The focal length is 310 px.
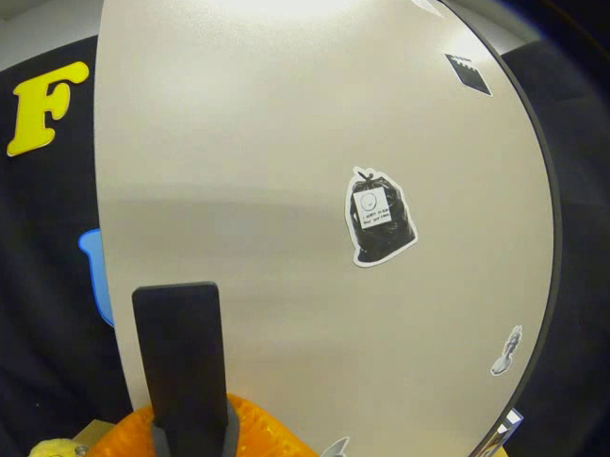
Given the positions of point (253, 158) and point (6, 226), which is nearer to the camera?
point (253, 158)

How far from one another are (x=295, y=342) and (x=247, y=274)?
0.048 m

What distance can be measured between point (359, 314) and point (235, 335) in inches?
2.63

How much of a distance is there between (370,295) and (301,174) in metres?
0.078

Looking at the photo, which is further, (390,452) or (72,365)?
(72,365)

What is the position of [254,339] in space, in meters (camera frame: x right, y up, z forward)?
(-0.022, -0.061, 0.139)

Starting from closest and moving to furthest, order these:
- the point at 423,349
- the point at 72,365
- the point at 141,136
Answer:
the point at 141,136 → the point at 423,349 → the point at 72,365

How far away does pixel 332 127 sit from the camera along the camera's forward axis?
6.14 inches

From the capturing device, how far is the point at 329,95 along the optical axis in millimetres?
156

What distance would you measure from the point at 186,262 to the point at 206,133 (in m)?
0.070

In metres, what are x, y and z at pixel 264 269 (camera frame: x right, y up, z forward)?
(-0.018, -0.022, 0.140)

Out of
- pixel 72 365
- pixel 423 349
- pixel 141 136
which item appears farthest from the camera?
pixel 72 365

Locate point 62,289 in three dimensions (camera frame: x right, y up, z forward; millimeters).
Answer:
(-690, -191, 675)

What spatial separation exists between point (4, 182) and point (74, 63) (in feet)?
1.828

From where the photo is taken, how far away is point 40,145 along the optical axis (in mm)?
691

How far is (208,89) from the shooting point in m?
0.135

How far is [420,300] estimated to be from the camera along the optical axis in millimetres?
170

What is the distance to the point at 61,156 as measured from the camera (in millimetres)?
705

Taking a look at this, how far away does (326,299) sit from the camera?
0.497 feet

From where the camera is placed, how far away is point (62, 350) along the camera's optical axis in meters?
0.632

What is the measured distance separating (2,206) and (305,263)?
3.543 ft

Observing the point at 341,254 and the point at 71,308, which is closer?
the point at 341,254

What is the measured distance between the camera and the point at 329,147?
155mm
